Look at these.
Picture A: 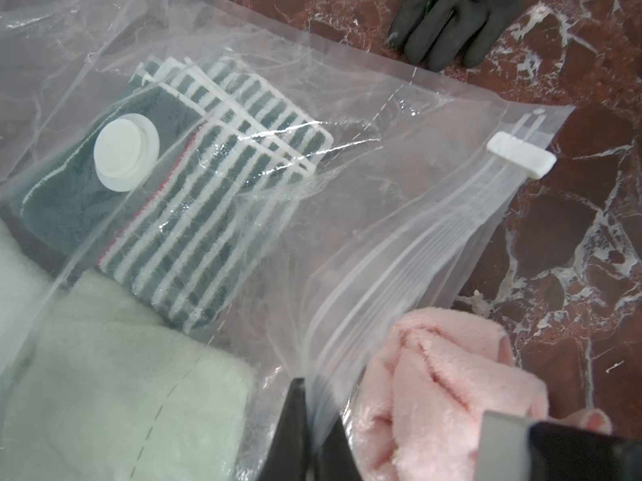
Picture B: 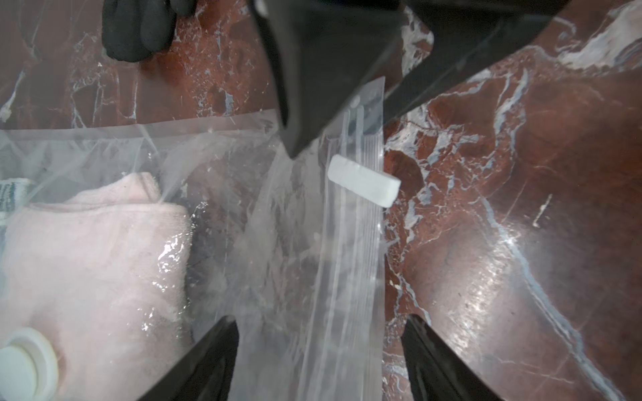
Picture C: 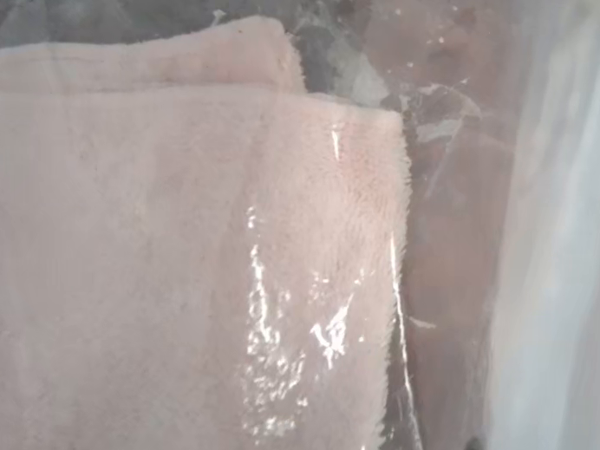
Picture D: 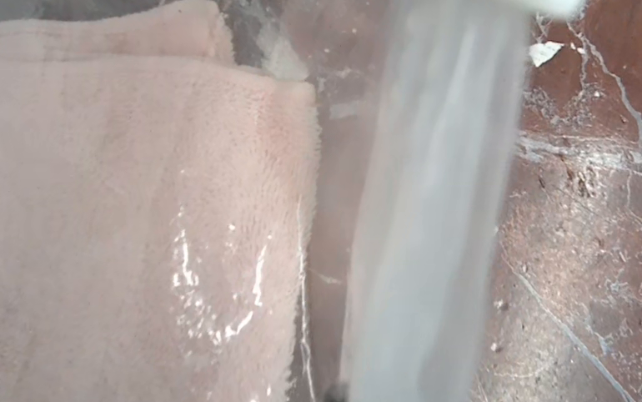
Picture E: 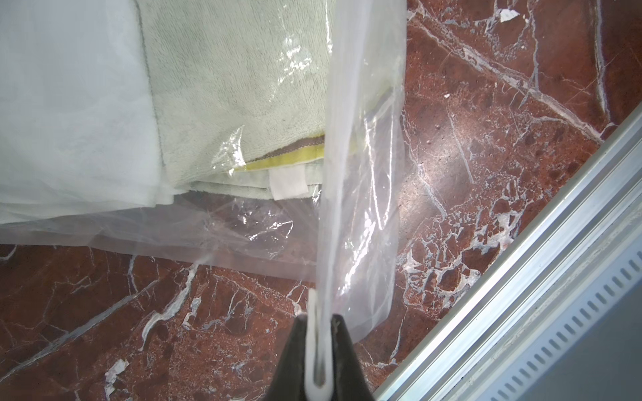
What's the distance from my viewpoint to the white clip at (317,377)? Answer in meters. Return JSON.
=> {"result_m": 0.066}
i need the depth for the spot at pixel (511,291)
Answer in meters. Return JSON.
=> {"result_m": 0.237}
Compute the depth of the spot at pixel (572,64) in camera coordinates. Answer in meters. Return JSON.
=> {"result_m": 0.202}
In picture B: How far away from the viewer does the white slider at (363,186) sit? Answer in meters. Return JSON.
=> {"result_m": 0.145}
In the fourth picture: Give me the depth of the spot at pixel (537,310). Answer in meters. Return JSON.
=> {"result_m": 0.225}
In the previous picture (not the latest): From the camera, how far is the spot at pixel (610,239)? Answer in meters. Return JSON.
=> {"result_m": 0.229}
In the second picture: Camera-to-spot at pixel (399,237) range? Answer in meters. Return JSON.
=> {"result_m": 0.138}
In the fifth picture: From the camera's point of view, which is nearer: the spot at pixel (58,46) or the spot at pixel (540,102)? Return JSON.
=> {"result": "spot at pixel (58,46)"}
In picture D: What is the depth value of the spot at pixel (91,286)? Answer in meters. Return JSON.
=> {"result_m": 0.177}
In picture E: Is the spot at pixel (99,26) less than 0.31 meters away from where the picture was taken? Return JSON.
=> {"result": true}
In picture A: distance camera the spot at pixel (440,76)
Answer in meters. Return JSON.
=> {"result_m": 0.272}
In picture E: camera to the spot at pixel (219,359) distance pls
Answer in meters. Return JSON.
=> {"result_m": 0.236}
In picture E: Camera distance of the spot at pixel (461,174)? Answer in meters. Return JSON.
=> {"result_m": 0.214}
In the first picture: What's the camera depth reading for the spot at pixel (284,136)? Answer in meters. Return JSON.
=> {"result_m": 0.236}
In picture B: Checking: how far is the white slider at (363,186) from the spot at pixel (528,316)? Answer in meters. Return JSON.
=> {"result_m": 0.108}
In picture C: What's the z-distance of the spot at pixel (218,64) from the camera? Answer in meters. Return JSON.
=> {"result_m": 0.203}
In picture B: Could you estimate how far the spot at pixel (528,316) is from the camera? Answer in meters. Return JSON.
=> {"result_m": 0.118}
